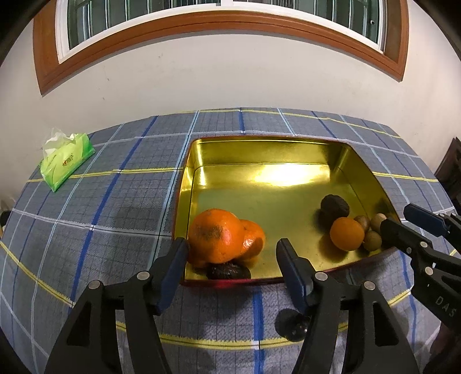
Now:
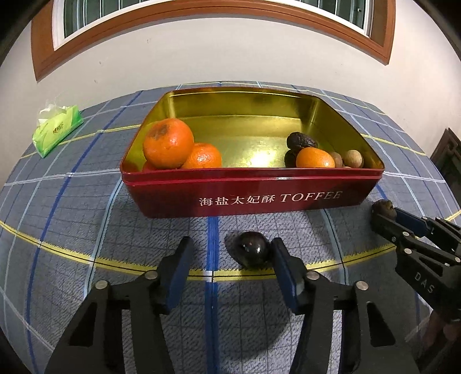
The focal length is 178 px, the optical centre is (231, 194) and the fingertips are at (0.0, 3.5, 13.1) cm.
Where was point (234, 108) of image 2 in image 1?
[264, 156]
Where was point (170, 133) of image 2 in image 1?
[223, 237]
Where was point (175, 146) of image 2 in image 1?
[228, 247]
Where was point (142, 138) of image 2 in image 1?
[181, 216]
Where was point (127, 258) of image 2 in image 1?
[179, 332]
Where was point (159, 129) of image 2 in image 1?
[209, 230]
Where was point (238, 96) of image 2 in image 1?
[268, 144]
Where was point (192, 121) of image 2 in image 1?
[221, 170]
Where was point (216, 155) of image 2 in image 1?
[259, 235]
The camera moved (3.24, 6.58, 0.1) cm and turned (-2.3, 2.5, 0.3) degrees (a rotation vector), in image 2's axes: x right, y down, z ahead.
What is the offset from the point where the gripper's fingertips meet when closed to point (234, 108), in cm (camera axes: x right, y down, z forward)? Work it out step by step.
Same point in image 1: (264, 156)
Lens distortion: too large to triangulate
Depth by eye: about 24.6 cm
Right of the camera: about 0.5 cm
Down from the camera: about -13.0 cm
From the fingertips = (right, down, depth) - fingertips = (0.5, -13.0, 24.6) - (0.0, 3.5, 13.1) = (0.5, -16.5, 11.5) cm
Between the fingers? no
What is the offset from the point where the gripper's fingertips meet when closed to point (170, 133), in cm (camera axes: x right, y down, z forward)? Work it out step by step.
Same point in image 1: (223, 237)
Lens distortion: too large to triangulate
Depth by eye: about 11.4 cm
Right of the camera: about -4.3 cm
Down from the camera: about -4.3 cm
From the fingertips = (right, down, depth) - fingertips = (-4.3, -4.3, 11.4) - (0.0, 3.5, 13.1) = (-4.3, -7.8, -1.7) cm
Between the fingers? no
